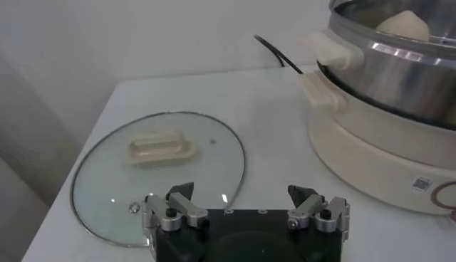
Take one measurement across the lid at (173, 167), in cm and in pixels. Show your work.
Actual size ≈ 28.4 cm
Endpoints: (75, 214), (237, 137)
Size in pixels = sqrt((237 - 75)^2 + (214 - 137)^2) = 179 px
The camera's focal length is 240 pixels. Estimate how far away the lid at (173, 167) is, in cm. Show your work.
Distance from the camera = focal length * actual size / size in pixels = 240 * 28.4 / 179 = 38.1 cm
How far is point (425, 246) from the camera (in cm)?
29.2
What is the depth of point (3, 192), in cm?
61.6
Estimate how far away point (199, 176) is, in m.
0.38
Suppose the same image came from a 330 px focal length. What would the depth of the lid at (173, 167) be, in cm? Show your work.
Distance from the camera = focal length * actual size / size in pixels = 330 * 28.4 / 179 = 52.4 cm
